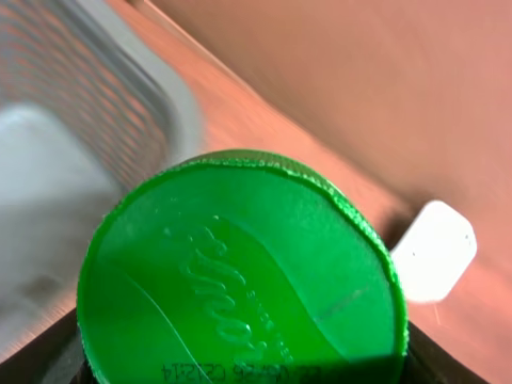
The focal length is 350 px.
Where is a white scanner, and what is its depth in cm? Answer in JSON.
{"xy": [433, 251], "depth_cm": 51.5}
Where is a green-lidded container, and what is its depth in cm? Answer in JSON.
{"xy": [239, 278], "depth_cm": 6.4}
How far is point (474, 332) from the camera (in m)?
0.581
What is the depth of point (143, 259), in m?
0.065
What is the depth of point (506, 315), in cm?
60.6
